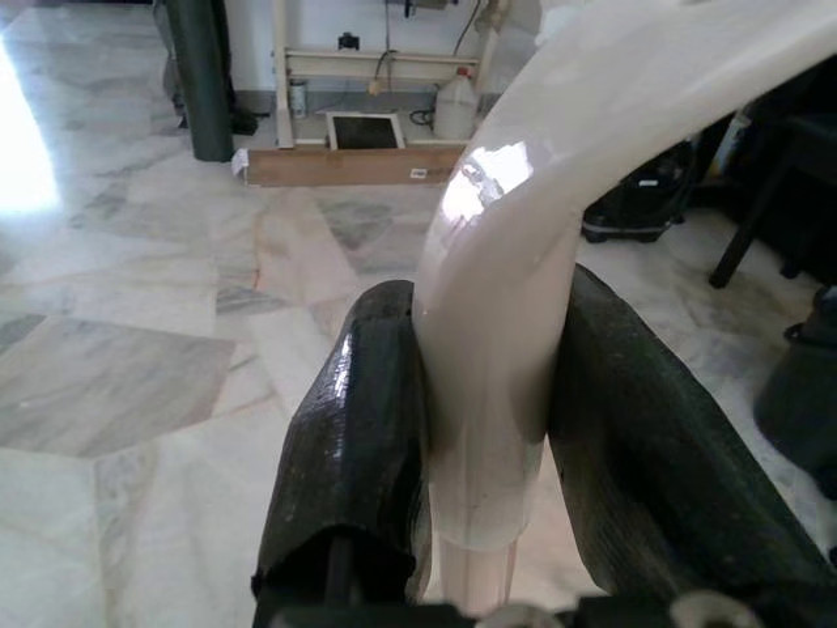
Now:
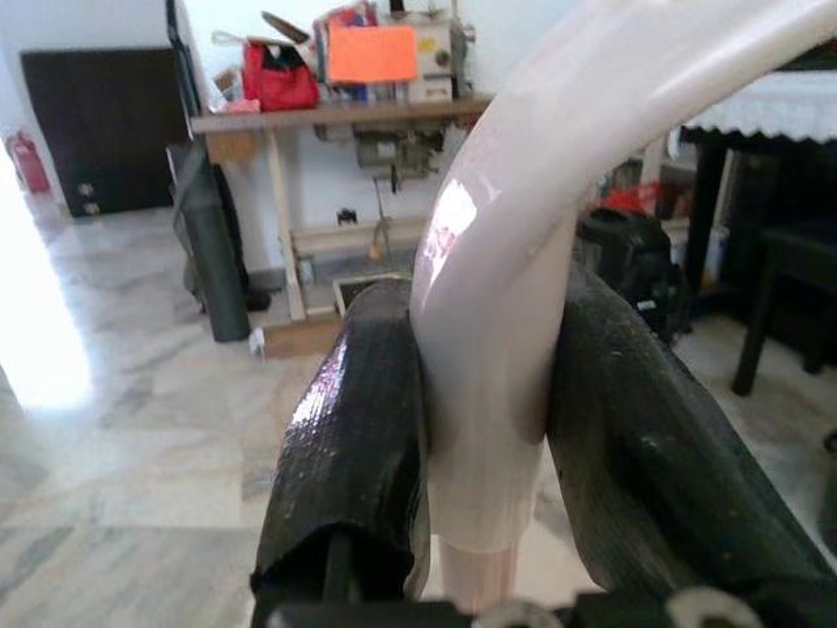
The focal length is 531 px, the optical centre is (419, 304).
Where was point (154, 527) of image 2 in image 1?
[127, 327]
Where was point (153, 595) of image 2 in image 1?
[126, 386]
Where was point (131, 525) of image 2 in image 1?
[104, 321]
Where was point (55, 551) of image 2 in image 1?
[27, 334]
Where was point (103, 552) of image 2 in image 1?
[76, 342]
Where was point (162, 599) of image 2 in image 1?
[135, 390]
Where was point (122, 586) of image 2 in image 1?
[95, 374]
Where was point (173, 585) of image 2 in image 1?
[145, 379]
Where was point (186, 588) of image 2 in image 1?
[158, 383]
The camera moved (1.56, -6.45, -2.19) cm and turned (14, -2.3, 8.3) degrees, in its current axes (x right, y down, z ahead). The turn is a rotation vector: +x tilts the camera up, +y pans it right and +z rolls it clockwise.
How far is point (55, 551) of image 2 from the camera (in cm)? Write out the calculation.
In image 1: (27, 334)
Lens distortion: small
With the camera's turn undone = (27, 334) rotated by (-14, 2.3, -8.3) degrees = (56, 523)
Disparity in y = 523 − 551 = -28 px
Pixels from centre = 523 − 304 = 219 px
Depth = (focal length × move down − pixels from centre × move ahead) / disparity = (531 × (-6.45) − 219 × (-2.19)) / (-28) = (-3424.95 − (-479.61)) / (-28) = -2945.34 / (-28) = 105.2 cm
